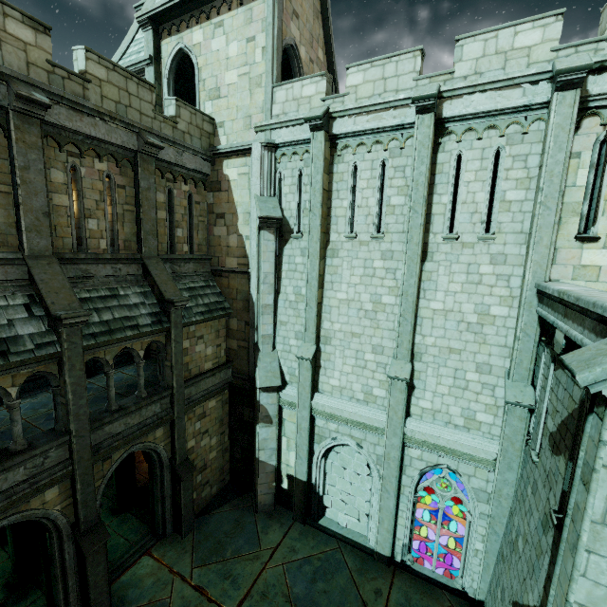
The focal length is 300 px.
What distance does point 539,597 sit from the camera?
5902 mm

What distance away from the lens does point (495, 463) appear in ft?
29.1

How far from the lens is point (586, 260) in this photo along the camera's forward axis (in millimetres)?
7953

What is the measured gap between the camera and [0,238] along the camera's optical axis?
24.4ft

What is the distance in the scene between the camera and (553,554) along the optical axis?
5695 mm

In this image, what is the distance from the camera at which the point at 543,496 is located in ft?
21.8

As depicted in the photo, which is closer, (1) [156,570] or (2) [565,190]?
(2) [565,190]

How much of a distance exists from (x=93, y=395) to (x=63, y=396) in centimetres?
484

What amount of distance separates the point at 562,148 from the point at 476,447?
835 centimetres

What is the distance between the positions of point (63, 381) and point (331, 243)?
354 inches

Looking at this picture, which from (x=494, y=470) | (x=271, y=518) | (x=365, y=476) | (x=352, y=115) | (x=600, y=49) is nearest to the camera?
(x=600, y=49)

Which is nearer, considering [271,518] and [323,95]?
[323,95]

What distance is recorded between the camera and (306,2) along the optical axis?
13.1m

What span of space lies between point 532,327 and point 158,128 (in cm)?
1326

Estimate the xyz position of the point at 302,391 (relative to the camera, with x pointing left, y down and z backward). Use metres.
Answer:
(0.05, 3.35, -11.59)

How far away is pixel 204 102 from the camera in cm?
1277

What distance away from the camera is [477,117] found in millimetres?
8539

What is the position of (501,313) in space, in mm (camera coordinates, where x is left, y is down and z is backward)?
(-5772, 291, -8859)

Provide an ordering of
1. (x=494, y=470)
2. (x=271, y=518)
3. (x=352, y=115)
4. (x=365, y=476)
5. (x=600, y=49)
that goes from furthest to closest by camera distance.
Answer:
(x=271, y=518)
(x=365, y=476)
(x=352, y=115)
(x=494, y=470)
(x=600, y=49)

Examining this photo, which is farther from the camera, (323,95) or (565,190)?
(323,95)

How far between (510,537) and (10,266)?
14.9 m

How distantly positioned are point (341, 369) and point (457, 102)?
9056 millimetres

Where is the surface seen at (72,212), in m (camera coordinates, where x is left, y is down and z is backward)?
(6.62, -2.60, -8.70)
